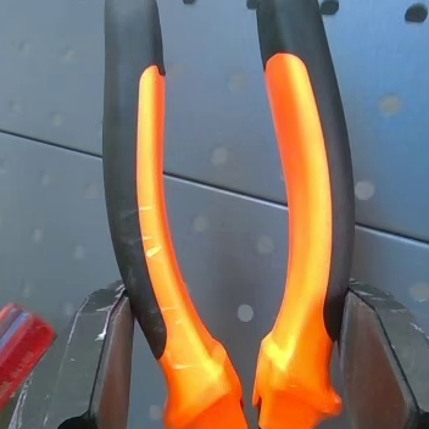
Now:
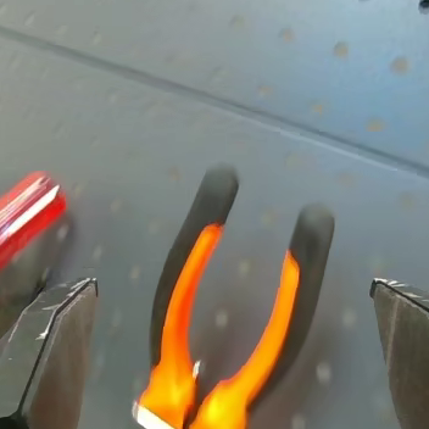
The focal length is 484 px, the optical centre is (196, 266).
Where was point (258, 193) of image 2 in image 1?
hidden
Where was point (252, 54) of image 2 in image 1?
[261, 122]
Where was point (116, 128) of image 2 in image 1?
[101, 231]
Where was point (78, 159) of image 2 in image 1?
[62, 271]
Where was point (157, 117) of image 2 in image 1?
hidden
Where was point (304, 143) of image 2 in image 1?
hidden
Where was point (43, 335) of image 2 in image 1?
on the gripper
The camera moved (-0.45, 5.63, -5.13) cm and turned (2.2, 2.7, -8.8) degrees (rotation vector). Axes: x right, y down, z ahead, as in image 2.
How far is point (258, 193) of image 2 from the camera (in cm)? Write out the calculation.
Match in image 1: hidden, so can't triangulate
Depth ≈ 20.9 cm
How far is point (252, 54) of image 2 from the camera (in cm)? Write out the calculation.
Match in image 1: (261, 122)
Lens distortion: small
With the camera's turn undone = (261, 122) rotated by (-2.2, -2.7, 8.8) degrees = (257, 152)
Disparity in y = 152 - 54 = 98 px
Pixels from centre = 152 - 266 = -114 px
Depth = (focal length × move down - pixels from centre × move ahead) / disparity = (484 × 5.63 - (-114) × (-5.13)) / 98 = (2724.92 - 584.82) / 98 = 2140.1 / 98 = 21.8 cm
